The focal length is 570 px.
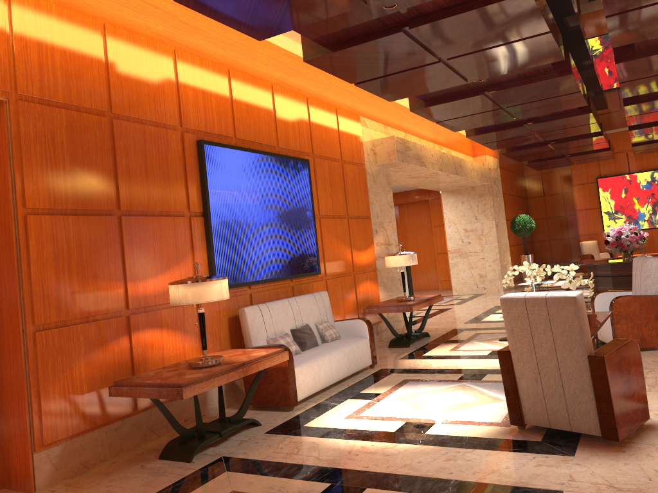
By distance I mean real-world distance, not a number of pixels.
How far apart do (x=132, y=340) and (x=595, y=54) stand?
27.7ft

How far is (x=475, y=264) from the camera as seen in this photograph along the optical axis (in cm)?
1467

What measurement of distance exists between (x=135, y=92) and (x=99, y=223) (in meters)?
1.23

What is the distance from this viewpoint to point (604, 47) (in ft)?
29.6

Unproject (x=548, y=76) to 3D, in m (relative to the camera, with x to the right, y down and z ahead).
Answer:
(2.79, -1.88, 7.23)

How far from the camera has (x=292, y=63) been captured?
7.28 meters

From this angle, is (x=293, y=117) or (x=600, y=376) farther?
(x=293, y=117)

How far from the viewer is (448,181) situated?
12825mm

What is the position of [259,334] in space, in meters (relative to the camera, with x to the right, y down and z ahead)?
(-0.67, 1.07, 5.49)

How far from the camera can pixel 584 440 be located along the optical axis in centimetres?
365

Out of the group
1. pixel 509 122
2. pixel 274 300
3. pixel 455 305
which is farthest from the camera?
pixel 455 305

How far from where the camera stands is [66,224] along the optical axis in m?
4.14

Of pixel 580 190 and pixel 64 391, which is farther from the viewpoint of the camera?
pixel 580 190

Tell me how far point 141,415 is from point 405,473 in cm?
229

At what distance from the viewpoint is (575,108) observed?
955 cm

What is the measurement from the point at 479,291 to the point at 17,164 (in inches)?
491

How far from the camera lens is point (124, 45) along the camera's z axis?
482cm

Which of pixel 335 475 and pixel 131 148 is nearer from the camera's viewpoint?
pixel 335 475

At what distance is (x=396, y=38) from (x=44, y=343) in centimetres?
387

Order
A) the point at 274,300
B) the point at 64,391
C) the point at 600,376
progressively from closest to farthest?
the point at 600,376 < the point at 64,391 < the point at 274,300

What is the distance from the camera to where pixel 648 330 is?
5.95 meters

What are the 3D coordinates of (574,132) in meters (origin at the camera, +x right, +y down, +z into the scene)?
(4.91, -1.82, 11.37)

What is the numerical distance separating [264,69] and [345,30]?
5.75 ft
